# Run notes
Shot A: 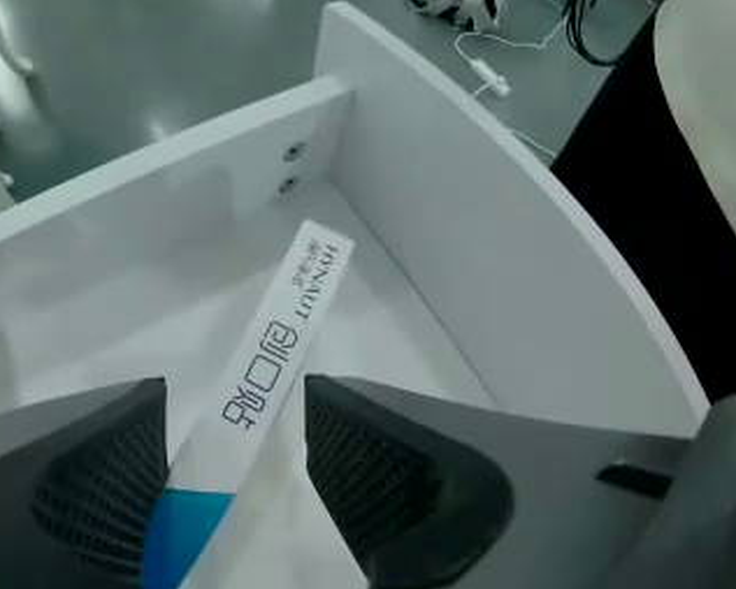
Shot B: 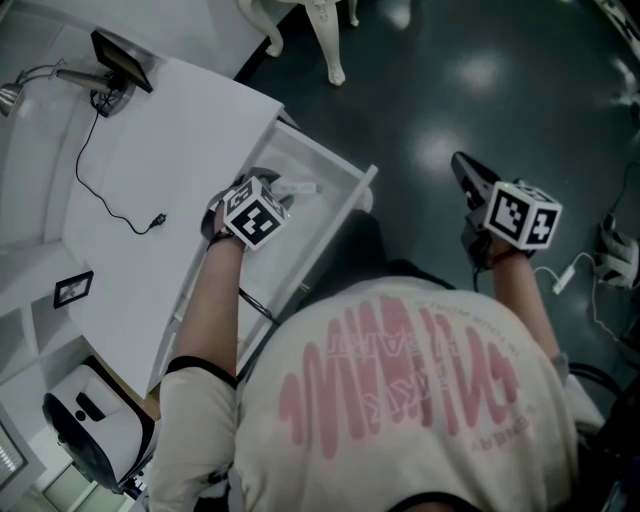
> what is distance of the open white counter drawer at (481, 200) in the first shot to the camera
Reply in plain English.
The distance from the camera to the open white counter drawer at (481, 200) in the first shot comes out to 5.8 inches.
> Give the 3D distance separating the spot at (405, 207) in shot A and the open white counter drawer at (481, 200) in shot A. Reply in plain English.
A string stretched from the spot at (405, 207) in shot A to the open white counter drawer at (481, 200) in shot A would measure 1.9 inches.
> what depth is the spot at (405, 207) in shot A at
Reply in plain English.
Along the camera's viewing axis, the spot at (405, 207) in shot A is 7.3 inches out.
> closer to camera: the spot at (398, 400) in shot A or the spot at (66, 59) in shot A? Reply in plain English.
Of the spot at (398, 400) in shot A and the spot at (66, 59) in shot A, the one in front from the camera's view is the spot at (398, 400) in shot A.
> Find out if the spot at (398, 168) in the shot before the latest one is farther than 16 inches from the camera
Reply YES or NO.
NO
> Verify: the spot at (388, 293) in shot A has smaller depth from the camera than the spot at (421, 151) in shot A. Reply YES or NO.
NO
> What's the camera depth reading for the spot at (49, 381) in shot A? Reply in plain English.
From where the picture was taken, the spot at (49, 381) in shot A is about 5.4 inches away.
